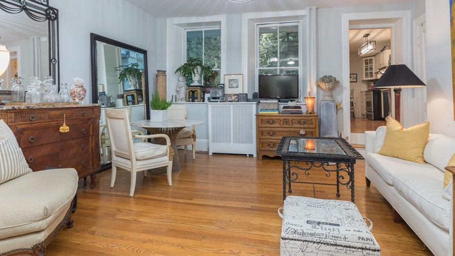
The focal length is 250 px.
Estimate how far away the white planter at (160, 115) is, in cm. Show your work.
Edge pixels: (150, 115), (167, 115)
Physical span ≈ 23.3 cm
Apparent span = 167 - 150 = 17 px
Depth = focal length × physical span / apparent span = 250 × 23.3 / 17 = 342.6 cm
